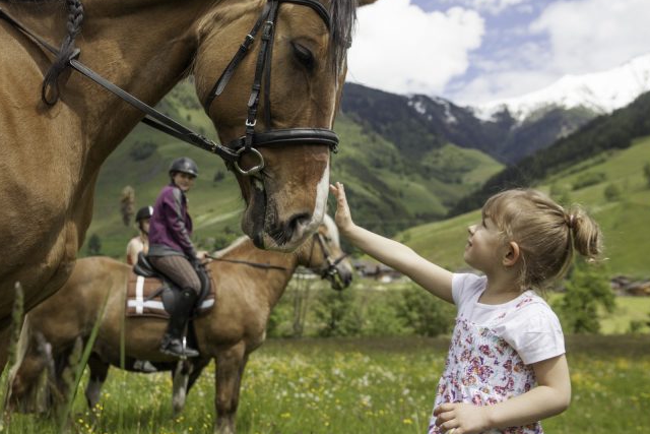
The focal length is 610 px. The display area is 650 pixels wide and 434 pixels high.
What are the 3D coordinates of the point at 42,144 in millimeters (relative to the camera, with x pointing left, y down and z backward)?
(1198, -305, -2536)

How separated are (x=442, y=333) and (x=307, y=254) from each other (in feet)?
201

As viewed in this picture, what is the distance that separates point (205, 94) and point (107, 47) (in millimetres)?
525

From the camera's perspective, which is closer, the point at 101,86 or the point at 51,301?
the point at 101,86

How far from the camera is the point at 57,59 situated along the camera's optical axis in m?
2.72

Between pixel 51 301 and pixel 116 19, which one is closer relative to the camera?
pixel 116 19

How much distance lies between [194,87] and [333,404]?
7.49m

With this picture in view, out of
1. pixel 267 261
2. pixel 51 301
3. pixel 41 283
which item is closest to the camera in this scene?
pixel 41 283

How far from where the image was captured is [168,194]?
787cm

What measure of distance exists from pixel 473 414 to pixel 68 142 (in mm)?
2136

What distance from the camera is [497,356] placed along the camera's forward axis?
2.95m

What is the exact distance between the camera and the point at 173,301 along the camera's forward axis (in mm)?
7936

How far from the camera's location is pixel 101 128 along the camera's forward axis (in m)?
2.92

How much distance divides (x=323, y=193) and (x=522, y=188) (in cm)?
115

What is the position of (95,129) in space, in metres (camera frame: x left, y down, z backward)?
(1.10, -0.42, -2.89)

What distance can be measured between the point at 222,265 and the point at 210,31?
597 centimetres

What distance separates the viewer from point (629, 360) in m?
24.7

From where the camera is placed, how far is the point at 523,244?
9.85 ft

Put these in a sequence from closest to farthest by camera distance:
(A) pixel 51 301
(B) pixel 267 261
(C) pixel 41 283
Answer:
(C) pixel 41 283 < (A) pixel 51 301 < (B) pixel 267 261

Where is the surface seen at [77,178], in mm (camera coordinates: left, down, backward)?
(1132, -176, -2746)

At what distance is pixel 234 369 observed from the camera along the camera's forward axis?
7.95 metres

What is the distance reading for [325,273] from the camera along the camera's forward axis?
10128 mm

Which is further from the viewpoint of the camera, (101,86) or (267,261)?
(267,261)
